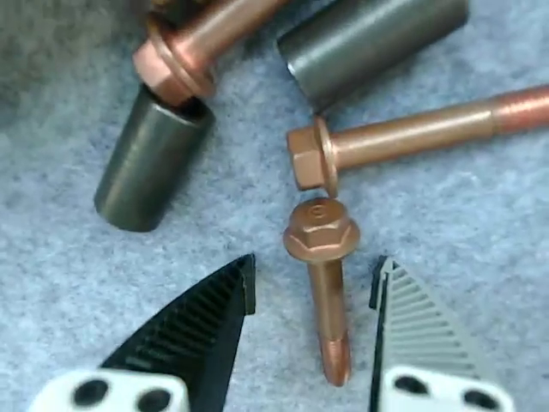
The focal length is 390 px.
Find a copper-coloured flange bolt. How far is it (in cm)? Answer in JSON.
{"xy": [321, 152], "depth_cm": 8.3}
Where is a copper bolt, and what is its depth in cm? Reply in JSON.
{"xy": [174, 60], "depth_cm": 7.3}
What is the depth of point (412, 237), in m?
0.112
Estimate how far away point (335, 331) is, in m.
0.121
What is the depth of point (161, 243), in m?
0.116
